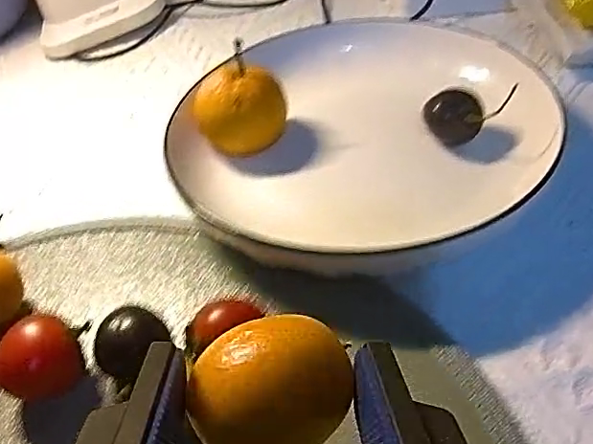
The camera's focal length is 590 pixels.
The photo shows the white plate at (x=358, y=188), relative to the smaller orange fruit at (x=236, y=105), on the right.
Along the image's vertical axis, the white plate at (x=358, y=188) is displaced from the smaller orange fruit at (x=236, y=105) in this direction: down.
